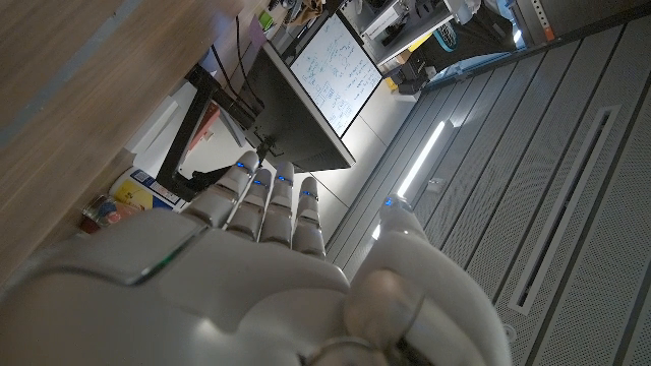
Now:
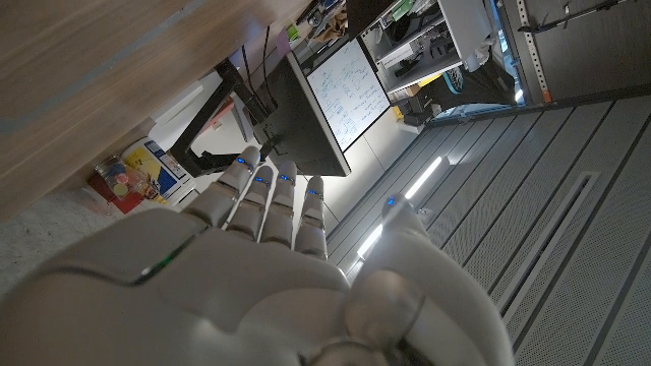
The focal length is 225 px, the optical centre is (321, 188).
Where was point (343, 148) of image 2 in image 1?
[340, 134]
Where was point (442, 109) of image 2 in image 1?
[437, 70]
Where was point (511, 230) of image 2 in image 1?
[530, 184]
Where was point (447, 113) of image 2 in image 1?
[442, 74]
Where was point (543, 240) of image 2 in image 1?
[567, 189]
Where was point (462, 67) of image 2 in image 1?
[453, 21]
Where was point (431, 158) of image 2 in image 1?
[433, 124]
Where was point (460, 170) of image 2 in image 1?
[465, 131]
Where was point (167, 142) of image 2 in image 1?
[153, 169]
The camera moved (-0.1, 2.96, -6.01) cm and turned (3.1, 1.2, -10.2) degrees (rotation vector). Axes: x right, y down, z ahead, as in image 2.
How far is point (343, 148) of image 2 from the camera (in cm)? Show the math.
Same point in image 1: (340, 134)
Lens distortion: small
With the camera's turn undone = (340, 134) rotated by (-3.1, -1.2, 10.2) degrees = (343, 150)
Shift in y = 150 - 148 = 2 px, too small to triangulate
Depth by eye: about 237.8 cm
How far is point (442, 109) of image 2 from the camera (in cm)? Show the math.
Same point in image 1: (437, 70)
Lens distortion: small, but non-square pixels can throw off triangulation
Depth by eye: about 270.2 cm
